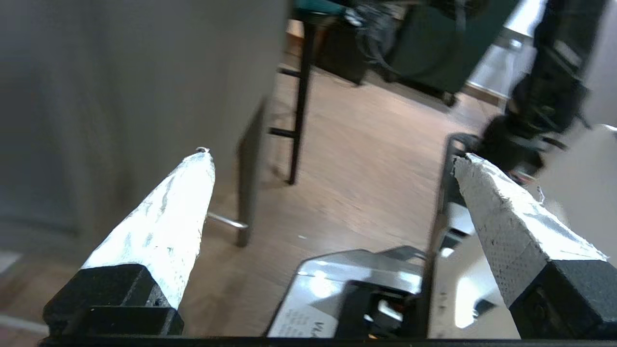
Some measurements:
Distance of point 334,70 relative to point 357,161, in m? Answer in a sentence. It comes to 0.61 metres.
Point 393,169 and point 358,239: which of them is farther from the lens? Answer in a sentence. Point 393,169 sits farther back.
Need the closer of point 282,190 and point 334,70 to the camera. Answer in a sentence. Point 282,190 sits closer.
For this image, determine the depth of point 441,37. Use m. Answer in a sentence. I'd say 1.41 metres.
What's the z-distance of point 488,41 from the camera, in m? Answer in a sentence. It's roughly 1.36 metres from the lens.
